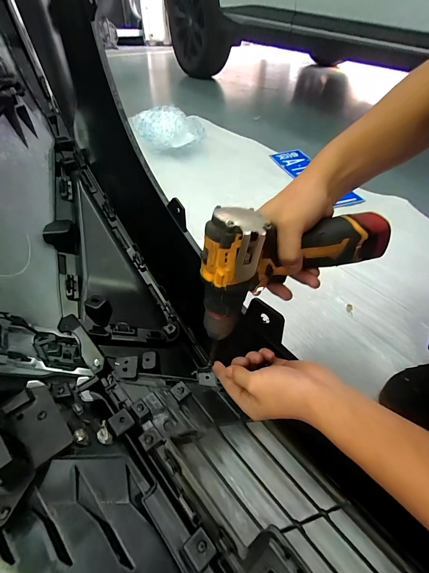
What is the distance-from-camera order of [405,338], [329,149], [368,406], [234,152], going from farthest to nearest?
1. [234,152]
2. [405,338]
3. [329,149]
4. [368,406]

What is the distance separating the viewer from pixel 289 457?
15.93 inches

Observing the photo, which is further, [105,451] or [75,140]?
[75,140]

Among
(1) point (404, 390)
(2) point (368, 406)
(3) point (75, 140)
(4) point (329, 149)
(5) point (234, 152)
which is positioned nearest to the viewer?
(2) point (368, 406)

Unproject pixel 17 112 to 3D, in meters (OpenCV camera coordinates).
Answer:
(-0.293, -0.259, 0.429)

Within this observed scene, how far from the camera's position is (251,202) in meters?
1.071

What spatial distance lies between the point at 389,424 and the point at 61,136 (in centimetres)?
61.3

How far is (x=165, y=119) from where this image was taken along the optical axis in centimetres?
116.1

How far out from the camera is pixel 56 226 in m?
0.438

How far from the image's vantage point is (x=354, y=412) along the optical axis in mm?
270

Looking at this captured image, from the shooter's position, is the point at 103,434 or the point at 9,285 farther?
the point at 9,285

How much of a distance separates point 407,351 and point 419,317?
0.103 metres

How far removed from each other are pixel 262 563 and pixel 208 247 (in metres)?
0.327

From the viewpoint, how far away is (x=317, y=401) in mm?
283

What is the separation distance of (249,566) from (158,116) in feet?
4.330

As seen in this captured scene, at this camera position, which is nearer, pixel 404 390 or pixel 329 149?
pixel 329 149

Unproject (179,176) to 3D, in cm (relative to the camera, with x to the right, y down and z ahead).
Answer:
(-13.0, -40.8, 107.3)

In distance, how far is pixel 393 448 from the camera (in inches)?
9.66

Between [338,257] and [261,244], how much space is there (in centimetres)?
10.6

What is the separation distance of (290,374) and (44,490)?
279mm

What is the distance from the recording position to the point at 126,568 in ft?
0.896

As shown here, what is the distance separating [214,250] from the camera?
0.282m

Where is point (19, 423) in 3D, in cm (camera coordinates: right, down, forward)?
(-21.2, 14.8, 31.4)
